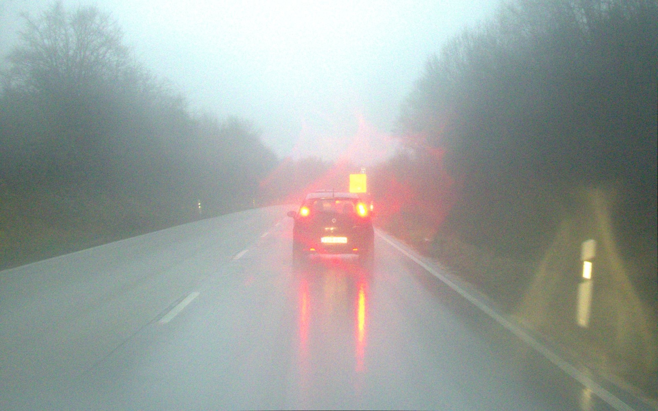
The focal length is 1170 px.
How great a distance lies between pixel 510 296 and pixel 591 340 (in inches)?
180

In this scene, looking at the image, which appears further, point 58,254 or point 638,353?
point 58,254

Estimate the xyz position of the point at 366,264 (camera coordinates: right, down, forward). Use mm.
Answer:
(779, 1216, 22855)

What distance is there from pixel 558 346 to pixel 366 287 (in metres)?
11.4

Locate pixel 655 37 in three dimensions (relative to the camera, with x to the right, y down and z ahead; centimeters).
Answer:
(1049, -521, 3749)

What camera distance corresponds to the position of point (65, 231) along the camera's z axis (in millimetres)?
36329

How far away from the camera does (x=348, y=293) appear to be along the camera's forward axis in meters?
22.9

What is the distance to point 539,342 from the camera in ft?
39.0

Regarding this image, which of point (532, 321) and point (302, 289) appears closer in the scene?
point (532, 321)

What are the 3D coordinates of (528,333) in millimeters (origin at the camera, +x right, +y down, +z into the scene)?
(2165, 1409, 12567)

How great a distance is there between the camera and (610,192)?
12863mm

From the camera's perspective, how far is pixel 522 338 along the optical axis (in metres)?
12.9

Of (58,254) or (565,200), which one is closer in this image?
(565,200)

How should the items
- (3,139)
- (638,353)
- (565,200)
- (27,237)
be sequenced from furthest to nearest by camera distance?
(3,139), (27,237), (565,200), (638,353)

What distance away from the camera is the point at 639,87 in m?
35.5

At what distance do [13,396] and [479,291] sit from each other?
33.4ft

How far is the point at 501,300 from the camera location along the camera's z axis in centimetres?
1655

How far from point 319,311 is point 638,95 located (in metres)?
17.0

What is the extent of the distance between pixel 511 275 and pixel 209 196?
4416 centimetres

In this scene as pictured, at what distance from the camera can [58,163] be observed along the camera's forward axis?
1799 inches

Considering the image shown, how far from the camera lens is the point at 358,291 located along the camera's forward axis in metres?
23.0

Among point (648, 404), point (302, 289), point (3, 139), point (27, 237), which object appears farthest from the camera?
point (3, 139)

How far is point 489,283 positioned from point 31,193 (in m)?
25.2
